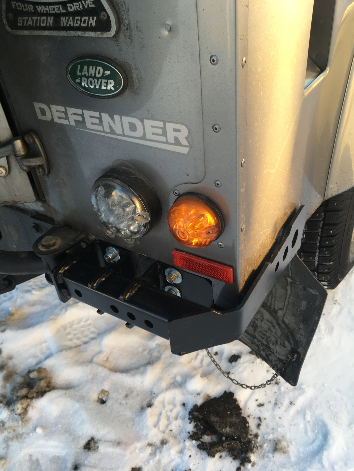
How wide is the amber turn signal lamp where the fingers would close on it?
I'd estimate 7.3 centimetres.
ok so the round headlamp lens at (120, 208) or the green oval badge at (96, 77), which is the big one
The round headlamp lens, at its longest.
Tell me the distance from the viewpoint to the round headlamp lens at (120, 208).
The round headlamp lens at (120, 208) sits about 67.4 centimetres away.
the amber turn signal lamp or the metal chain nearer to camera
The amber turn signal lamp is in front.
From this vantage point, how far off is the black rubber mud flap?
Around 93.5 centimetres.
